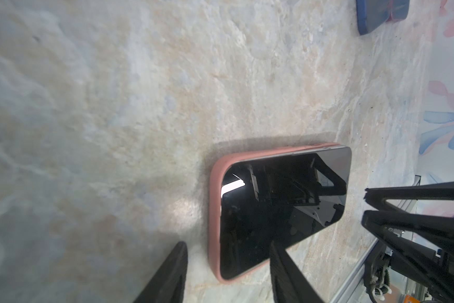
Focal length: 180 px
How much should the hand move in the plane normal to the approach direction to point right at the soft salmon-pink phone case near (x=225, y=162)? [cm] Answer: left 0.1cm / up 4.0cm
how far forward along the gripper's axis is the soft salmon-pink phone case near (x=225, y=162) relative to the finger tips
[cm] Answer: 2.0cm
